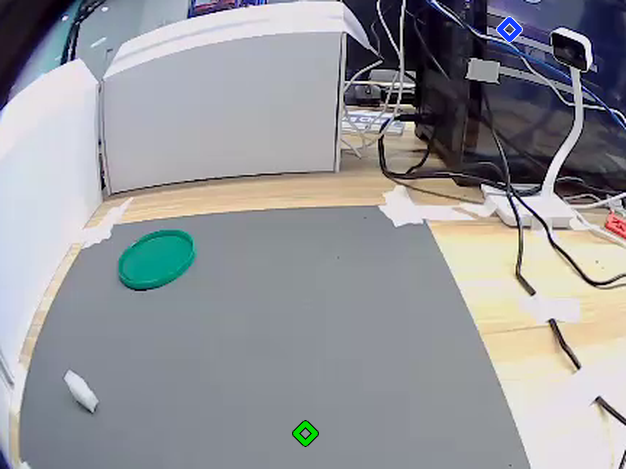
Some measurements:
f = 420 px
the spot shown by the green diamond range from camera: 20 cm
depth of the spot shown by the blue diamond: 37 cm
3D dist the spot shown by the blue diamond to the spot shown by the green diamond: 47 cm
